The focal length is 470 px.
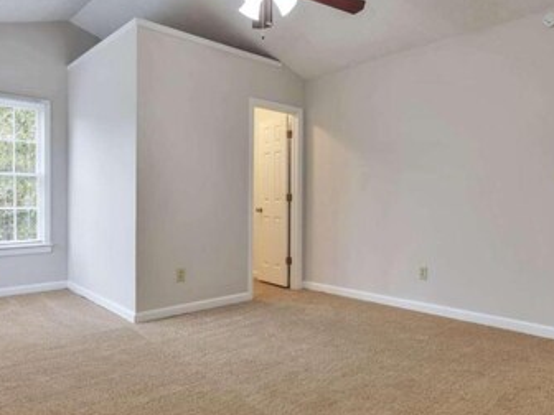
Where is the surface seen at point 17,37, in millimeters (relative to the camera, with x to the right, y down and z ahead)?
(-2694, -1808, 5283)

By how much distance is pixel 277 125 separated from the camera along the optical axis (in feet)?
18.4

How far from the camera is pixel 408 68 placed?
14.0 feet

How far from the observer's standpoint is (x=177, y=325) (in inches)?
157

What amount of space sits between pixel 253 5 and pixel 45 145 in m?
3.66

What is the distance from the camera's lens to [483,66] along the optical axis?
3.67 meters

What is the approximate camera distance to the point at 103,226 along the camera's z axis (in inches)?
185

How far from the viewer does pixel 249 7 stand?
110 inches

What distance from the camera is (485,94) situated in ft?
12.0

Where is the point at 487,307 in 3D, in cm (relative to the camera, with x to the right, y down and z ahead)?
(174, 82, 369)

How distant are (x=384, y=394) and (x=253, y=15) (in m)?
2.29

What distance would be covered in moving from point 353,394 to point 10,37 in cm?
504

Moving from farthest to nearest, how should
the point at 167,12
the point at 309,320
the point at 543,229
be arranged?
the point at 167,12
the point at 309,320
the point at 543,229

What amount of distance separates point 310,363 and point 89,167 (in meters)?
3.22

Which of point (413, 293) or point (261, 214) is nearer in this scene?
point (413, 293)

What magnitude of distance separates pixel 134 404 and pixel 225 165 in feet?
8.55

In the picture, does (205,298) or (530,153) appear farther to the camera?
(205,298)

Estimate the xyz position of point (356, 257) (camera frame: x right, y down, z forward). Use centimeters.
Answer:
(85, 52, 482)

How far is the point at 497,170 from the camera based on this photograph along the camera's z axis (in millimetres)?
3612

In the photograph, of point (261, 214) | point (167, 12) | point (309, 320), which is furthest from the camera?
point (261, 214)

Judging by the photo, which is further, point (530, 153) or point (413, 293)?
point (413, 293)

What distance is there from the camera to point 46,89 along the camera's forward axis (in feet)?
17.9

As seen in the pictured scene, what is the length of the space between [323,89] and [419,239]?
203 cm
